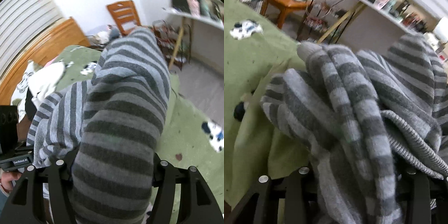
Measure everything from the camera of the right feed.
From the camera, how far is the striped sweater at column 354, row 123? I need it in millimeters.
approx. 73 mm
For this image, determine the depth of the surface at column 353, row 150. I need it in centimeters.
approx. 7 cm
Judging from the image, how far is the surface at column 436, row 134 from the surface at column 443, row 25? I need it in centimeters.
approx. 139 cm
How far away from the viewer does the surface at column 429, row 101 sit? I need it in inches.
approx. 4 in
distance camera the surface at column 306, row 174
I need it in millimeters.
approx. 82 mm
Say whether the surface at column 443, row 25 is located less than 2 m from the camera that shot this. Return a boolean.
true
